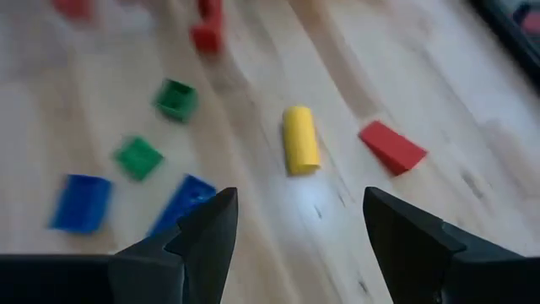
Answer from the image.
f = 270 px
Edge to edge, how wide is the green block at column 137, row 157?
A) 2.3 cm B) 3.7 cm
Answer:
B) 3.7 cm
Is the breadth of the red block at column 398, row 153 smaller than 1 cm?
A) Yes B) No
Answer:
B) No
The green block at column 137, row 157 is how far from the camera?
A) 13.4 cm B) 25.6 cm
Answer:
B) 25.6 cm
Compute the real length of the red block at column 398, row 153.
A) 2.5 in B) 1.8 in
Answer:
A) 2.5 in
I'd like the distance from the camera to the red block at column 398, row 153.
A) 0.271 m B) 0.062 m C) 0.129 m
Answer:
A) 0.271 m
